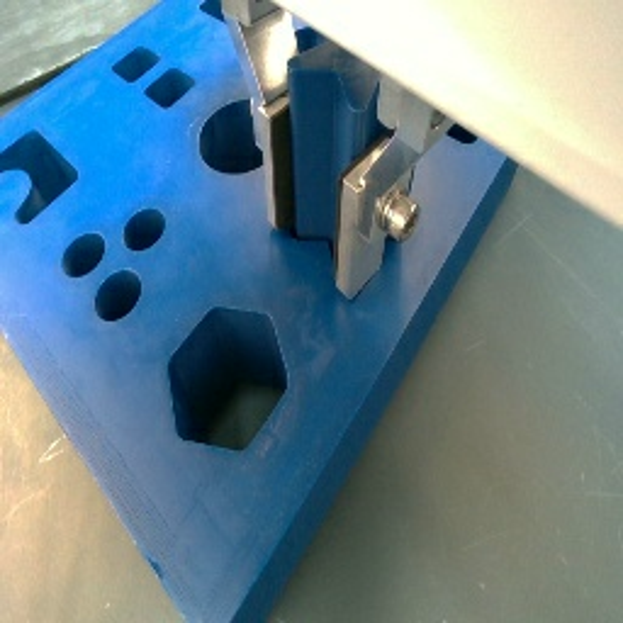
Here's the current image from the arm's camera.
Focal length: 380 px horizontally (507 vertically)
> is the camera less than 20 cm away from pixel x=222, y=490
yes
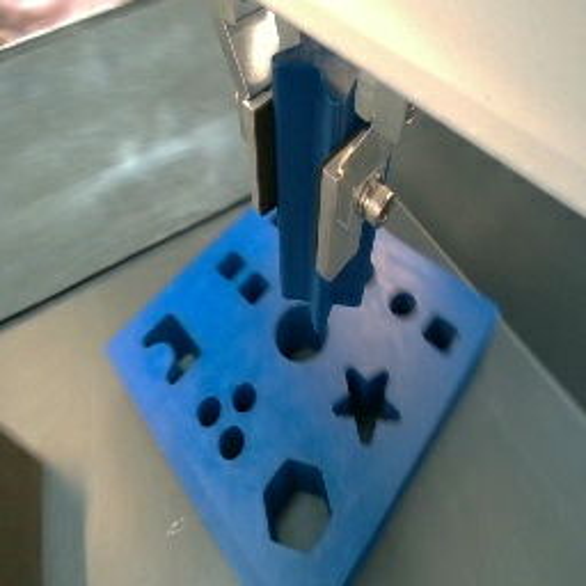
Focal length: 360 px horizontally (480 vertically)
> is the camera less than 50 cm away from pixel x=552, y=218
yes
